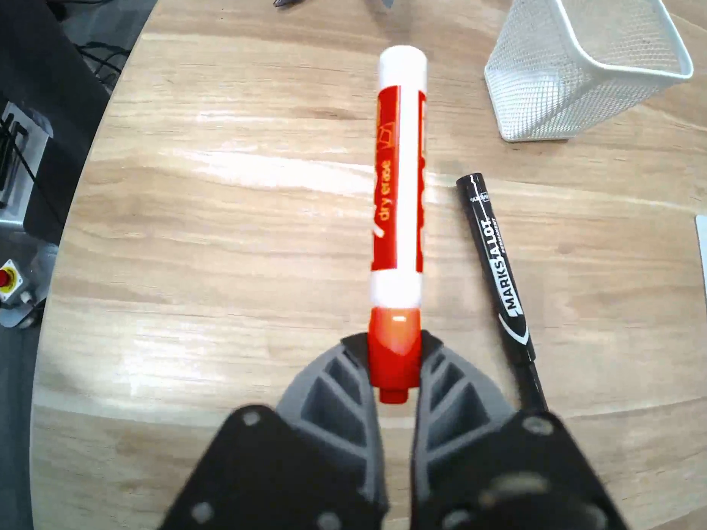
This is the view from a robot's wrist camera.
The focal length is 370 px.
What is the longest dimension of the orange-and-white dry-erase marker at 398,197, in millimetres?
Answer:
117
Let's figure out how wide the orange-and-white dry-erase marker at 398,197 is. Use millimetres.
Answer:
15
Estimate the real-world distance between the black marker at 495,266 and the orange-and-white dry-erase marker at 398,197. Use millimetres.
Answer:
143
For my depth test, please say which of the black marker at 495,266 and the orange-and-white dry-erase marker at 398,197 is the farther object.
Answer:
black marker
